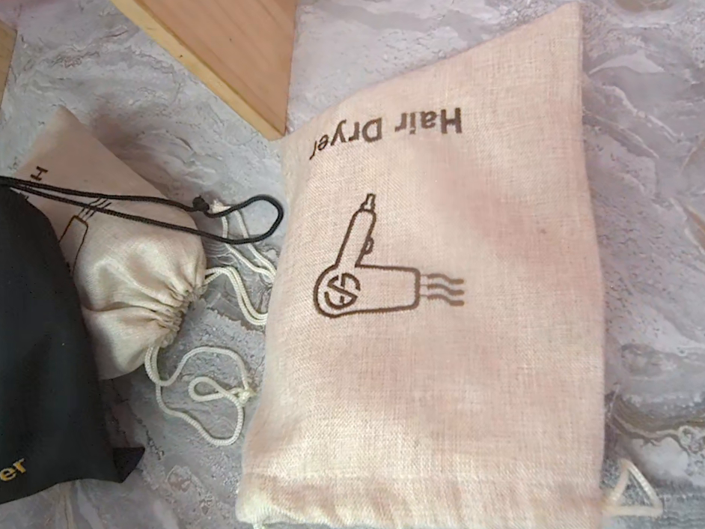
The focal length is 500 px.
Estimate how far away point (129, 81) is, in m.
0.476
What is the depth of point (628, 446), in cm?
24.9
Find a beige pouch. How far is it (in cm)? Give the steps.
Position in the image: (431, 410)
Endpoints: (419, 526), (438, 64)
Size in the image = √((438 − 419)² + (526 − 64)²) = 462 px
True size ≈ 22.5 cm
Distance = focal length × true size ÷ size in the image = 500 × 22.5 ÷ 462 = 24.4 cm
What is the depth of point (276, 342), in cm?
26.0
